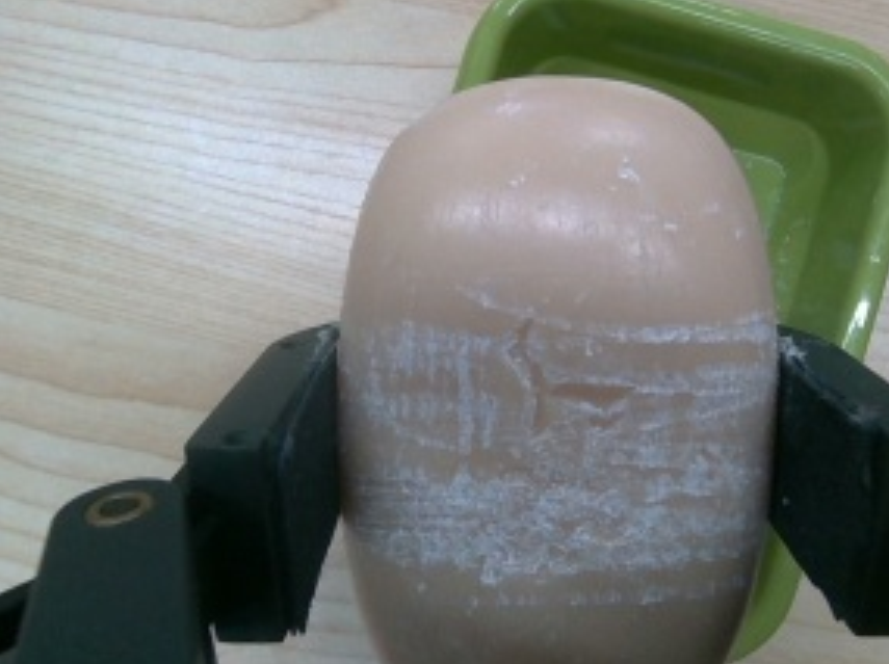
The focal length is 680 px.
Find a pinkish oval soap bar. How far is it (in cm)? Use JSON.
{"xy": [556, 384], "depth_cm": 7.1}
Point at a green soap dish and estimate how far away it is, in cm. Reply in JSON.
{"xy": [831, 151], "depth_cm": 14.4}
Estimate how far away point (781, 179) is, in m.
0.15
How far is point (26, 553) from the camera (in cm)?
17.1
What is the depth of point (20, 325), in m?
0.17
